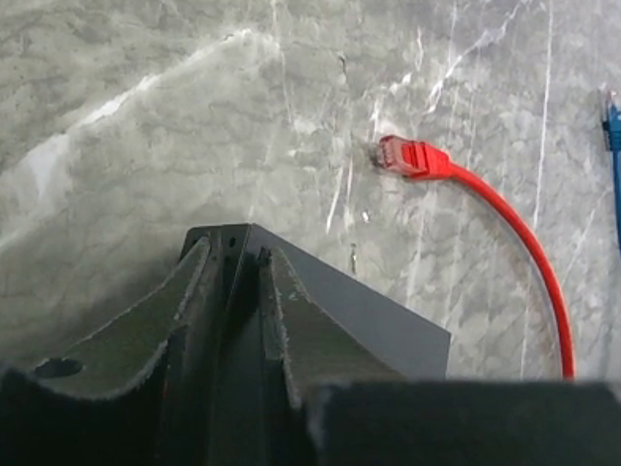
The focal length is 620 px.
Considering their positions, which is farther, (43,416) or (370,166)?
(370,166)

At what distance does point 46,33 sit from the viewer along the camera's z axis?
13.8cm

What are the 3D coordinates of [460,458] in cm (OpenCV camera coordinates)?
(0.7, 1.1, 3.2)

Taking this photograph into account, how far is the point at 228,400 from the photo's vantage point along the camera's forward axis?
0.152 meters

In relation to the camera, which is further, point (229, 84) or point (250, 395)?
point (229, 84)

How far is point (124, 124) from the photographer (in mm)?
154

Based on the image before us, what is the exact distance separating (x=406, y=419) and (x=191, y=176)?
0.144 meters

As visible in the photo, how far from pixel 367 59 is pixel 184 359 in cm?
17.4

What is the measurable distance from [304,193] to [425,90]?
0.093 meters

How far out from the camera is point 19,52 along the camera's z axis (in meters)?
0.133

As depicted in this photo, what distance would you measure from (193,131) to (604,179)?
352 mm

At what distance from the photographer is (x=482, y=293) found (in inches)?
11.48

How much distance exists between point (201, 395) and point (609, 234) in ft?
1.287

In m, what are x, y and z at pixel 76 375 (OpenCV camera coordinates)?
(-0.027, 0.017, 0.072)

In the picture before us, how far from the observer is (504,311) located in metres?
0.307

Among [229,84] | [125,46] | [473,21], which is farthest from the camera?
[473,21]

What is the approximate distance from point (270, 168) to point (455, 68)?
0.136 m

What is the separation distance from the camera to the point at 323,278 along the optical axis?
0.176 metres

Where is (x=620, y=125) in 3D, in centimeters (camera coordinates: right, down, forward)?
(22.2, -7.8, 45.4)

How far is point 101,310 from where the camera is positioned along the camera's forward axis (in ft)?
0.483

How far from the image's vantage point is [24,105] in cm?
13.4

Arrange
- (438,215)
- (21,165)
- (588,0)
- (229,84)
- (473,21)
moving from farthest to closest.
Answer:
(588,0)
(473,21)
(438,215)
(229,84)
(21,165)

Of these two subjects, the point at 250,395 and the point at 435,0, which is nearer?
the point at 250,395
